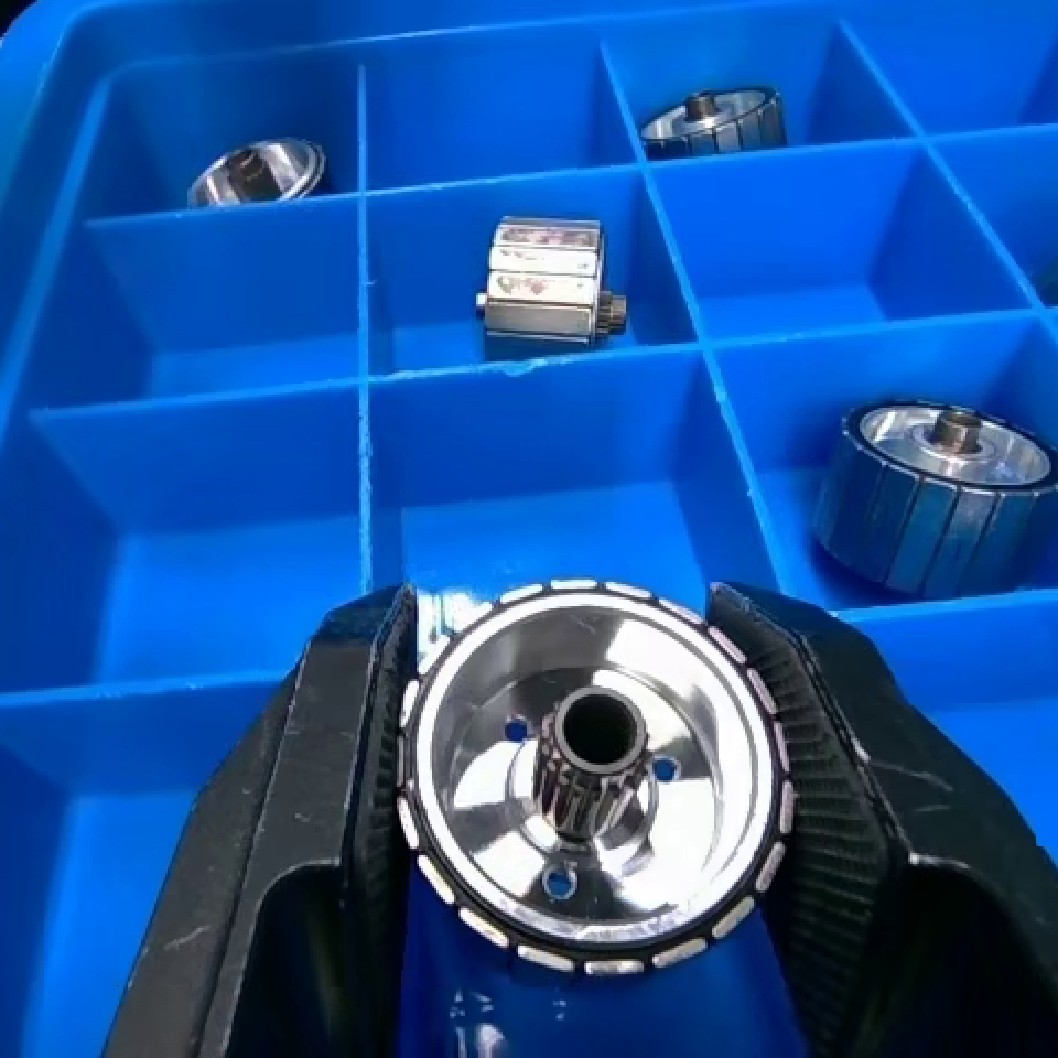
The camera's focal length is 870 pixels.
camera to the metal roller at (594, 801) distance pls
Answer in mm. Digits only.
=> 73
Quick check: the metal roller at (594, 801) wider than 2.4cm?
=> Yes.
